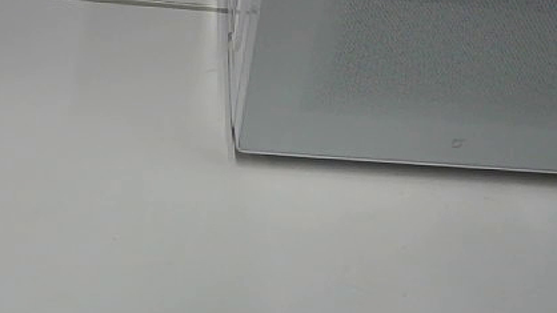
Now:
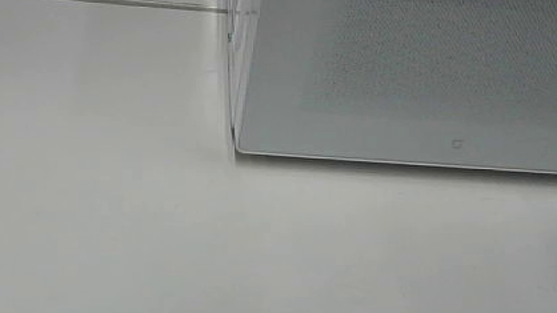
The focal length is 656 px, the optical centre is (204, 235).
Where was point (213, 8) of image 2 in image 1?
[214, 8]
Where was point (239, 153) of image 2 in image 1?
[239, 153]
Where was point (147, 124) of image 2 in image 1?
[147, 124]
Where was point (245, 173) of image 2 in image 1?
[246, 173]
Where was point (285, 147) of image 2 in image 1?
[285, 146]
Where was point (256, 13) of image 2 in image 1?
[256, 13]
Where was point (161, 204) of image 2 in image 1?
[161, 204]
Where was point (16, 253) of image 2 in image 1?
[16, 253]
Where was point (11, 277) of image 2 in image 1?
[10, 277]
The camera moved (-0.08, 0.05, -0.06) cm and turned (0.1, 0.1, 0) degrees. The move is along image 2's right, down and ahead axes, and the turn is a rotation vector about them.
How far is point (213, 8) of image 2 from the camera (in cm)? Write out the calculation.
Same point in image 1: (214, 8)
Lens distortion: small
Without the rotation = (214, 8) rotated by (-0.1, -0.1, 0) degrees = (213, 9)
Shift in y = 9 - 8 = 1 px, too small to triangulate
Depth ≈ 66.7 cm
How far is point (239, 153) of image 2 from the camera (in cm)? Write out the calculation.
Same point in image 1: (239, 153)
Lens distortion: small
Without the rotation = (239, 153) rotated by (-0.1, -0.1, 0) degrees = (238, 154)
Shift in x = 238 - 239 = -1 px, too small to triangulate
Depth ≈ 52.3 cm
